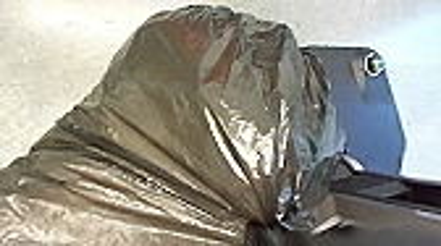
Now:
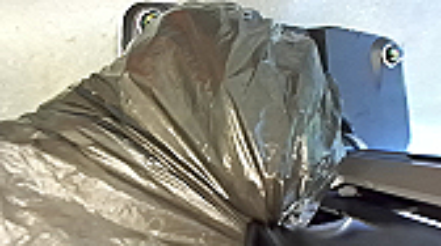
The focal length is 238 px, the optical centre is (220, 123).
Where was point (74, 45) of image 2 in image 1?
[110, 27]
